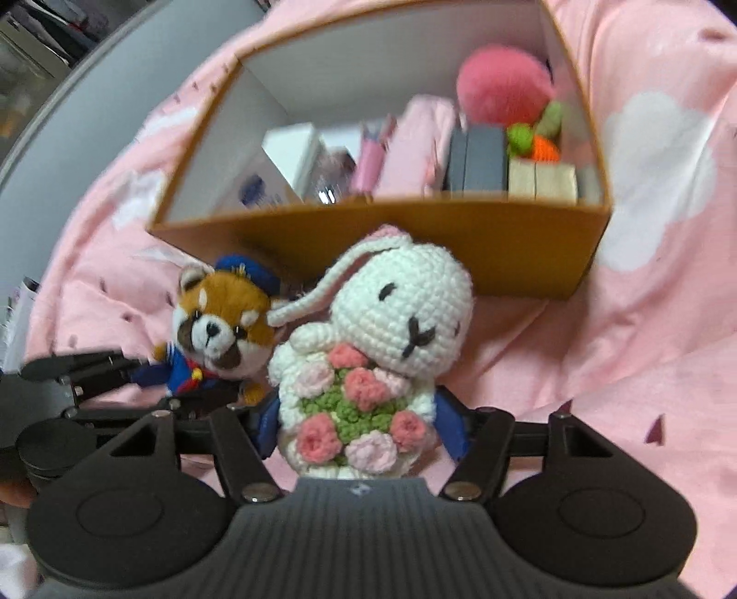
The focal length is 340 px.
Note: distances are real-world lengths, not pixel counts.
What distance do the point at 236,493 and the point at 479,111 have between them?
0.928 feet

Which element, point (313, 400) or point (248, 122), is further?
point (248, 122)

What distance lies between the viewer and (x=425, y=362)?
0.108m

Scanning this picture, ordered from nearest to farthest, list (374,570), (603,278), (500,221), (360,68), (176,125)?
(374,570) → (500,221) → (603,278) → (360,68) → (176,125)

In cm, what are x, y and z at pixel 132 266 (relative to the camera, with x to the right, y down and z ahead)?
(-22.4, -4.2, 28.2)

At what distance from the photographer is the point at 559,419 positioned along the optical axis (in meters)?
0.079

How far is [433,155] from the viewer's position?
16.8 centimetres

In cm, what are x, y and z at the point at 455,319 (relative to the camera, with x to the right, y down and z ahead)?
(3.0, 0.3, 11.0)

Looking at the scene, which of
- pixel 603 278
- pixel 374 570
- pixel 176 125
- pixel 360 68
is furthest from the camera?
pixel 176 125

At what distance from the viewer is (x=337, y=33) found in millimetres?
237

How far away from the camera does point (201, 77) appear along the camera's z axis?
548 millimetres

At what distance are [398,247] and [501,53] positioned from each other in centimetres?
22.1

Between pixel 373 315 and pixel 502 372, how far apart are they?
12.1 cm

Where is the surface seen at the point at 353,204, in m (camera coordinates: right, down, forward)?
(-0.004, -0.046, 0.147)

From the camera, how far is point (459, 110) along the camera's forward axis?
27.3 centimetres

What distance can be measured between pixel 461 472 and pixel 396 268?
2.67 inches

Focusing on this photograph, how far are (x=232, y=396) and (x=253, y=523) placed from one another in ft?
0.544

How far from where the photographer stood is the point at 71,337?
0.243 m

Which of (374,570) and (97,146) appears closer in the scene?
(374,570)

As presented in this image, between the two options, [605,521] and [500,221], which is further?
[500,221]

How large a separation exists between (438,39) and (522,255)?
0.218m

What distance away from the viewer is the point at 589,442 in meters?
0.066

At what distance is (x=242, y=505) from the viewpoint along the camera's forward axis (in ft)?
0.172
